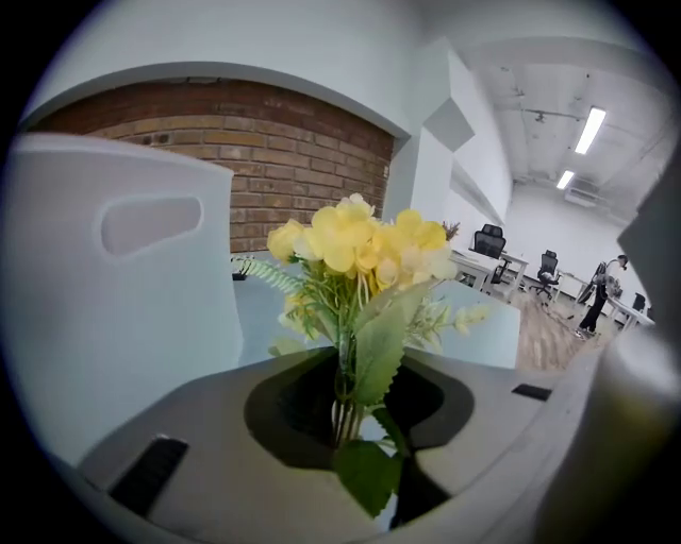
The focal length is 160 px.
How far away does the point at (254, 249) sit from the point where this was shot? Roughly is fine.
Answer:
0.59 m.
please estimate depth for the point at (491, 237)
Roughly is fine.
Answer:
1.82 m.
Could you estimate how far the point at (411, 179) is from the camera? Roughly is fine.
Answer:
0.72 m.
